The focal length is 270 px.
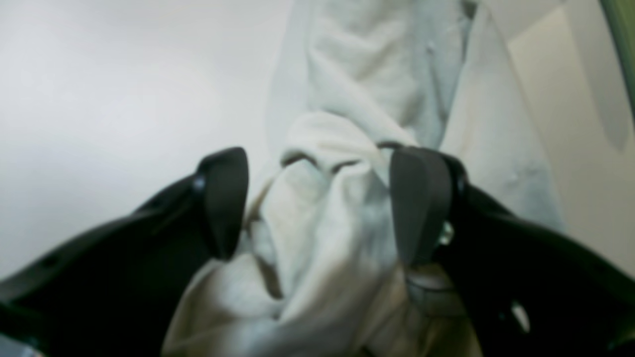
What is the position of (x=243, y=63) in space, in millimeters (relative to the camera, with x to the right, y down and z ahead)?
(-47, -69, 157)

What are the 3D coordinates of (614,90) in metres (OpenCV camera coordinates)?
(0.309, -0.096, 0.278)

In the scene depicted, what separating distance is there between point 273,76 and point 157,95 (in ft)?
0.210

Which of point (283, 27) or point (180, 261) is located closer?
point (180, 261)

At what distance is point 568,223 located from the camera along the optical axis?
0.238m

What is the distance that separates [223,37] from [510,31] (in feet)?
0.806

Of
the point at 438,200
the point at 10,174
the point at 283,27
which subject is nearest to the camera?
the point at 438,200

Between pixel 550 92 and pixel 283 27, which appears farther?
pixel 550 92

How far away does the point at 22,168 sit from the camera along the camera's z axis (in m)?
0.122

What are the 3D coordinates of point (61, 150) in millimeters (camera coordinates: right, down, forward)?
(-125, -15, 127)

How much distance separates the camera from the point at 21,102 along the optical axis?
12.4 centimetres

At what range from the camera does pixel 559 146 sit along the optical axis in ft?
0.798

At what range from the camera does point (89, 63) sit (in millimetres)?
133

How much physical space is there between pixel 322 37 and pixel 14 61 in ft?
0.521

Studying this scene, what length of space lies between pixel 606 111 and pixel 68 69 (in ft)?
1.437

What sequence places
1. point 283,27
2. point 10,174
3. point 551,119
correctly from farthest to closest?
point 551,119 → point 283,27 → point 10,174

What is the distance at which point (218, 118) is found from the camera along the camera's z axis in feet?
0.492

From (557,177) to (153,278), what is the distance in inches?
12.09

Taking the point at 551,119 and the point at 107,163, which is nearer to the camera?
the point at 107,163

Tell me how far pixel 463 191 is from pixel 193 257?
0.079 m

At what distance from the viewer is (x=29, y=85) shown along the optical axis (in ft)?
0.410

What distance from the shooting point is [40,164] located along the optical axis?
0.407ft

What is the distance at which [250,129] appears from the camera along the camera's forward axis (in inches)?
6.13
